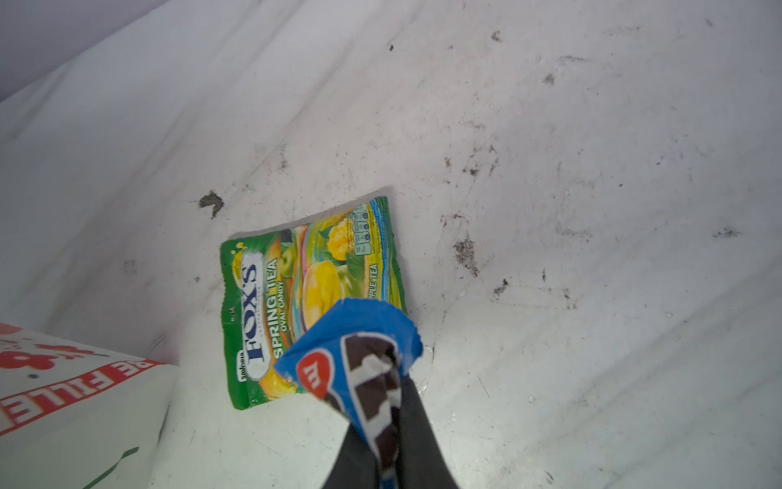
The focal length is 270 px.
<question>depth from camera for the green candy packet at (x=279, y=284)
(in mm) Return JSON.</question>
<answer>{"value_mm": 216}</answer>
